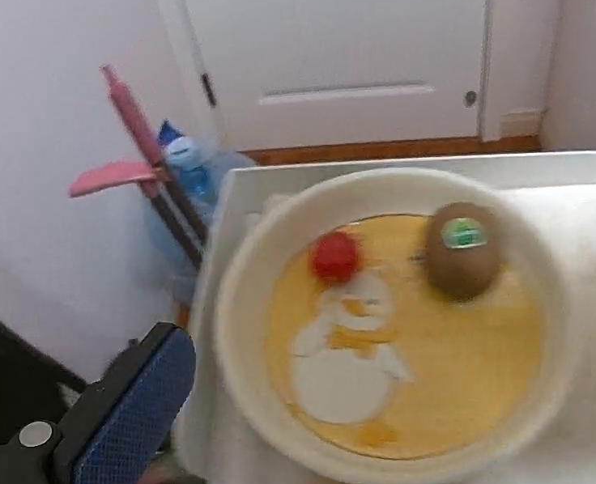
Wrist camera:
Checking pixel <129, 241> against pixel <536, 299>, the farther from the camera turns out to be pixel <129, 241>.
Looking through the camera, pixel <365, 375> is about 267 millimeters away.
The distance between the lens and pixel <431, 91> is 1248 millimeters.
